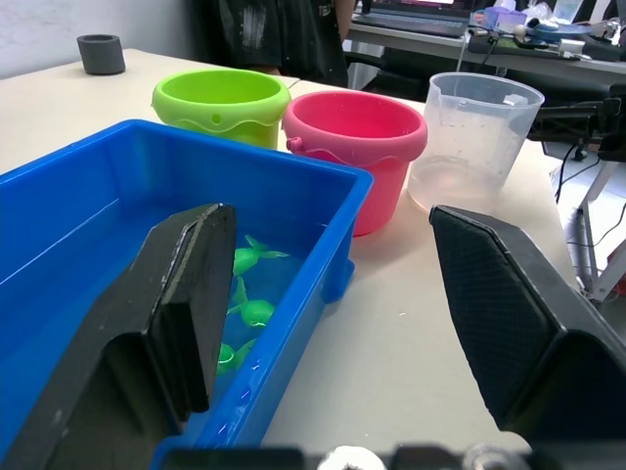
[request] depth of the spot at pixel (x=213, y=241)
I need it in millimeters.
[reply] 72mm
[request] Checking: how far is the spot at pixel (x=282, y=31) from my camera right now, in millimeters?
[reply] 907mm
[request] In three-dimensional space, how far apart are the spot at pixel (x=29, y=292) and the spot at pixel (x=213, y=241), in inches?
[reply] 9.1in
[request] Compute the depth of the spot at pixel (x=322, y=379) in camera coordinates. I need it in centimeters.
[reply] 22.0cm
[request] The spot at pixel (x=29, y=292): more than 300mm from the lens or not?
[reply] nope
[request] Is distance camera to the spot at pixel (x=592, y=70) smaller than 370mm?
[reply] nope
